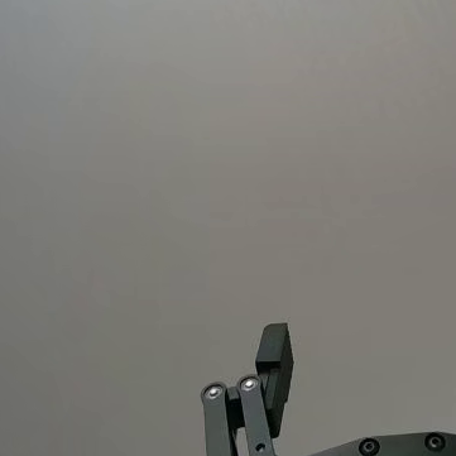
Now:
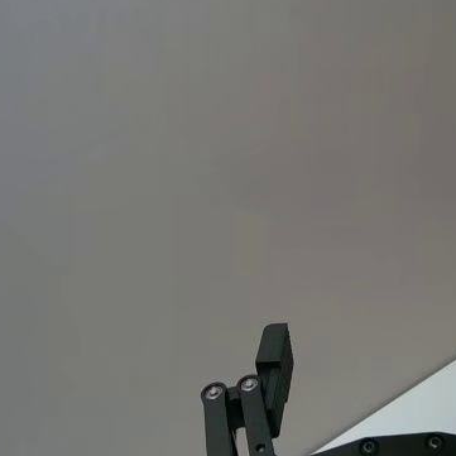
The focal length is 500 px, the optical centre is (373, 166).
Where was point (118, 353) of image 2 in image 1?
out of view
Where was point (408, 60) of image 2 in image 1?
out of view
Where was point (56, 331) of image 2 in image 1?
out of view
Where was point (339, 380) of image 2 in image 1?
out of view
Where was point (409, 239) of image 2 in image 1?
out of view
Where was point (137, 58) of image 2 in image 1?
out of view
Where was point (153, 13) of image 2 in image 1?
out of view
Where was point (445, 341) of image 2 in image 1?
out of view
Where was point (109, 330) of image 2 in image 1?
out of view
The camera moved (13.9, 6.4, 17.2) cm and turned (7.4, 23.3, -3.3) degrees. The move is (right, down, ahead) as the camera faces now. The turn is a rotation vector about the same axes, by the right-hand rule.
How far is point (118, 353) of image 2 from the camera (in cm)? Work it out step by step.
In image 1: out of view, so can't triangulate
Depth by eye ≈ 28.8 cm
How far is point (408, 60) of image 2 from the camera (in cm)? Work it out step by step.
In image 1: out of view, so can't triangulate
Depth by eye ≈ 34.8 cm
